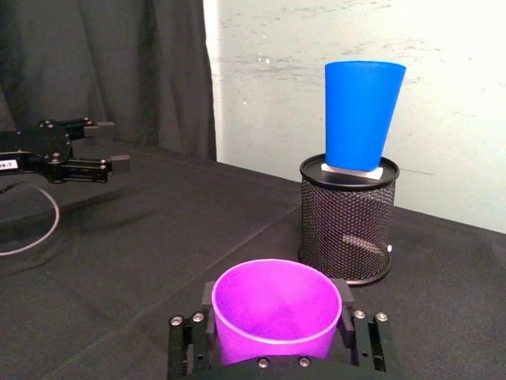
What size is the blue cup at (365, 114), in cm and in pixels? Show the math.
Real span ~ 8.3 cm
Endpoints: (365, 61), (365, 170)
Span in pixels = 170 - 61 = 109 px
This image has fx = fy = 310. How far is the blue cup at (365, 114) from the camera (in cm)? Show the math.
Depth = focal length * real span / span in pixels = 310 * 8.3 / 109 = 23.6 cm
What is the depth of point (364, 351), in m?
0.124
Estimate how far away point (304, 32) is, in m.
0.727
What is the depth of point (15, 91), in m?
0.647
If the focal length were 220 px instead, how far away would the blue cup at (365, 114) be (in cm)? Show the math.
Depth = focal length * real span / span in pixels = 220 * 8.3 / 109 = 16.8 cm
